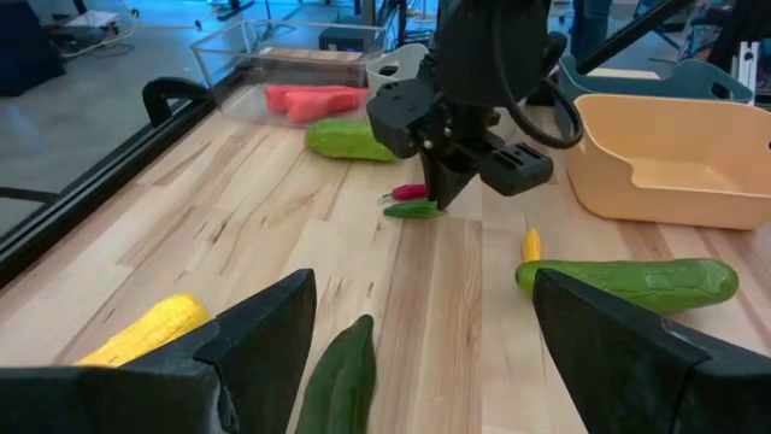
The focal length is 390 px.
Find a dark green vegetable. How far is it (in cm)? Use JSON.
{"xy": [341, 383], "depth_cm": 24.1}
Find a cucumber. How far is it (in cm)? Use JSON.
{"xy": [683, 283], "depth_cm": 28.9}
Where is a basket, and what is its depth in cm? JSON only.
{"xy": [670, 157], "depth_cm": 47.0}
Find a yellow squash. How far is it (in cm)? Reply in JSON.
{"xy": [177, 314], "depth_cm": 26.7}
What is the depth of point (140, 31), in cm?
369.7
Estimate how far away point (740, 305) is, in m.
0.319
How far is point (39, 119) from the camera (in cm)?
237.9
